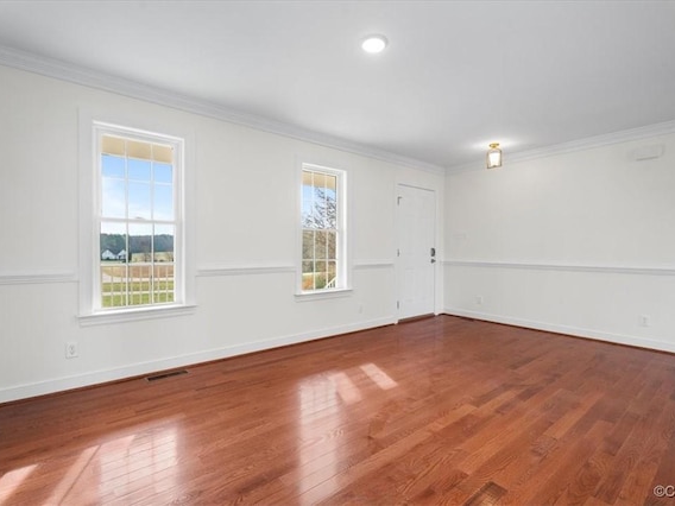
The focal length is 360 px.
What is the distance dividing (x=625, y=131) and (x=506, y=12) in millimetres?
3250

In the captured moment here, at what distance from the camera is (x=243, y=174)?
158 inches

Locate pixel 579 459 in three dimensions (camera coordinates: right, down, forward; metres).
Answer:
(1.39, 1.19, 2.06)

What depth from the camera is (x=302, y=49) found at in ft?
8.81

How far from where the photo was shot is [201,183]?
3.74 meters

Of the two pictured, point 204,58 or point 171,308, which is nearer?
point 204,58

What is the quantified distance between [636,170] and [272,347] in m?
4.85

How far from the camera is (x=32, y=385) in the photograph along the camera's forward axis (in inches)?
114

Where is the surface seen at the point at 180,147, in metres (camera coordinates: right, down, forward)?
(-1.55, -1.04, 3.66)

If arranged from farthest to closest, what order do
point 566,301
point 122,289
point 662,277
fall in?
1. point 566,301
2. point 662,277
3. point 122,289

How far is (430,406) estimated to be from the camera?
2.74 meters

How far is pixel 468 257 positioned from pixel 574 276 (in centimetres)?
163

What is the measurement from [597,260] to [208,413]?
4.86m

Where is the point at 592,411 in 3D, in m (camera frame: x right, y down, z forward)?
(1.89, 1.17, 2.65)

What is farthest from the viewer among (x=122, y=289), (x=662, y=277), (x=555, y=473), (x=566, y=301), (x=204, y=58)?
(x=566, y=301)

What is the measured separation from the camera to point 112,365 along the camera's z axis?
10.7 feet

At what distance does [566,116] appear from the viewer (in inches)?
155

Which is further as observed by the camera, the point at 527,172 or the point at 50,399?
the point at 527,172

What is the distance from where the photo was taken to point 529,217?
17.5 feet

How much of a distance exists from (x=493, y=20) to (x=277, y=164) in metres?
2.67

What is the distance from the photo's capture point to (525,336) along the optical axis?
15.9ft

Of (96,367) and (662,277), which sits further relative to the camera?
(662,277)

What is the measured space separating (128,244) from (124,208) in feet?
1.08
